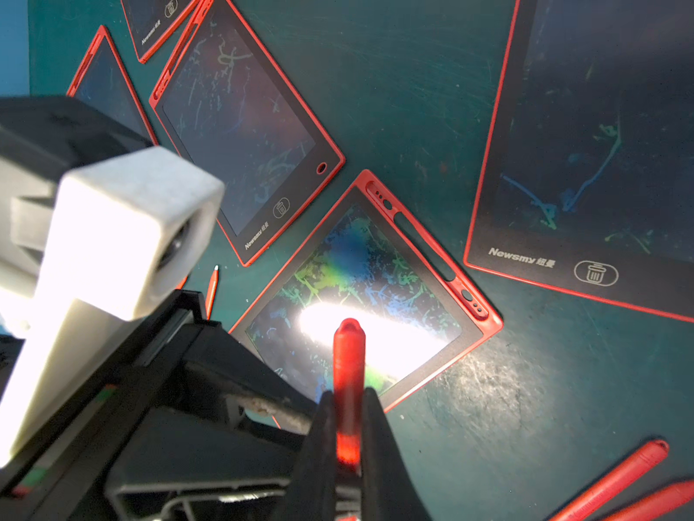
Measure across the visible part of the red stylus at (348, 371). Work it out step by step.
Physical size ≈ 4.7 cm
Endpoints: (345, 468), (350, 318)
Size in the image = √((350 - 345)² + (468 - 318)²) = 150 px
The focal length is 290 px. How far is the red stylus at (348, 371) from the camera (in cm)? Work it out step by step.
Depth = focal length × physical size / size in the image = 290 × 4.7 / 150 = 9.1 cm
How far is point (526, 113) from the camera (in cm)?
18.4
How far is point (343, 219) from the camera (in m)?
0.243
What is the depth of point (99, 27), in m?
0.372
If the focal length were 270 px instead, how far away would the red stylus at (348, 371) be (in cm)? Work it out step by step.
Depth = focal length × physical size / size in the image = 270 × 4.7 / 150 = 8.5 cm
